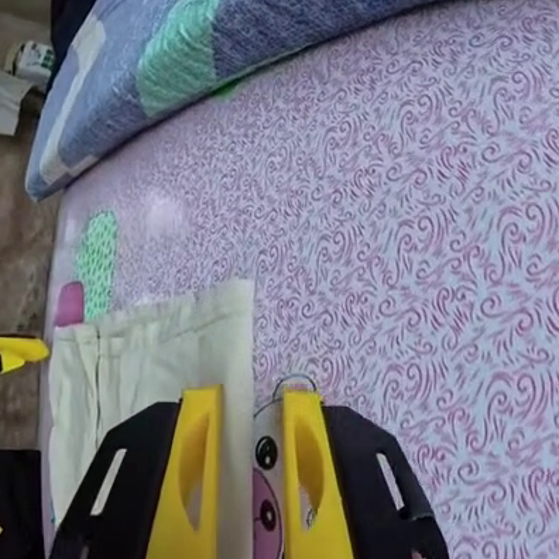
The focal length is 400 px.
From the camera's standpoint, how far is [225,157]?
1.169 ft

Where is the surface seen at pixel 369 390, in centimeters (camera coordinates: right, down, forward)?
(5.0, 5.9, 21.3)

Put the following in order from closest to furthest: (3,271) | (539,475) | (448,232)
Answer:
(539,475), (448,232), (3,271)

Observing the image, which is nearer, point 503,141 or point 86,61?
point 503,141

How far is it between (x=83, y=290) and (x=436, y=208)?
0.502 m

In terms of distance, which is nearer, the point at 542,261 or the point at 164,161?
the point at 542,261

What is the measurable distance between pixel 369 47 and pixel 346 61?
2.0cm

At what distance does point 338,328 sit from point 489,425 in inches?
4.09

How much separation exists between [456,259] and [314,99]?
0.169m

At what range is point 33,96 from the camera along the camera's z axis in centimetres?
272.9

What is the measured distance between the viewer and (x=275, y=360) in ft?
0.871

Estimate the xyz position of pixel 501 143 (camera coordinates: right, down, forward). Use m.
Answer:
(0.113, -0.076, 0.190)

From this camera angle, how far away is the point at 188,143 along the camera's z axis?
41.0 cm

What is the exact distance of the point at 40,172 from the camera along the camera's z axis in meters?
0.660

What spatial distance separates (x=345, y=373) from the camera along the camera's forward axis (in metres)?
0.227

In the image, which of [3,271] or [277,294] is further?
[3,271]

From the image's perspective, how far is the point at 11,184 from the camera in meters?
2.762

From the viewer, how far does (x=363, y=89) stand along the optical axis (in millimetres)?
264

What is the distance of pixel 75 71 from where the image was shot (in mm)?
603

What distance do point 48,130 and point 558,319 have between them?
0.780m

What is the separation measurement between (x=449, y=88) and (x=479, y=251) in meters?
0.102

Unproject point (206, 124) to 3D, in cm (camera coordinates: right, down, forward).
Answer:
(-6.8, -15.6, 39.1)

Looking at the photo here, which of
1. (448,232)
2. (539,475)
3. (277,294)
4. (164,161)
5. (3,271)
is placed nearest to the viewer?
(539,475)
